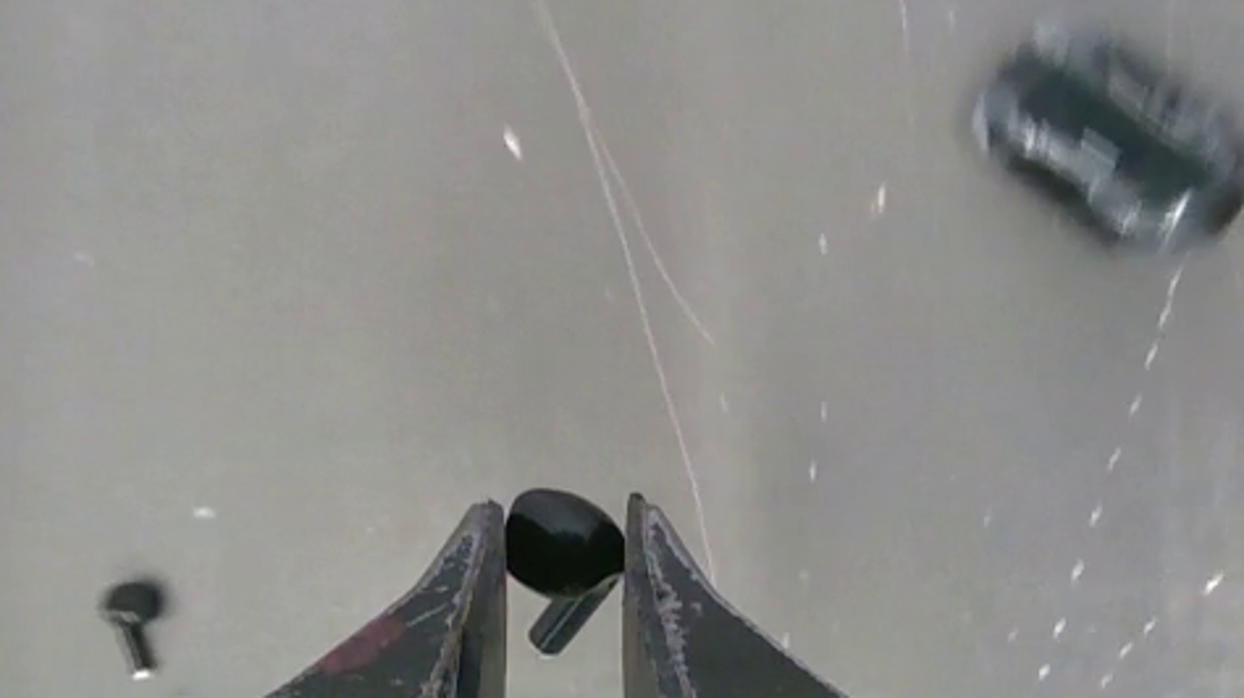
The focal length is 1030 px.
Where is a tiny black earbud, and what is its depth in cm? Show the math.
Location: (135, 604)
Opposite edges: (132, 581), (132, 675)
Apparent span = 675 - 581 = 94 px
True span ≈ 3.2 cm
Depth = focal length × true span / apparent span = 1030 × 3.2 / 94 = 35.1 cm
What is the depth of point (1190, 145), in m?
0.244
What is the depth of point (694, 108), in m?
0.305
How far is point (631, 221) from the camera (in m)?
0.308
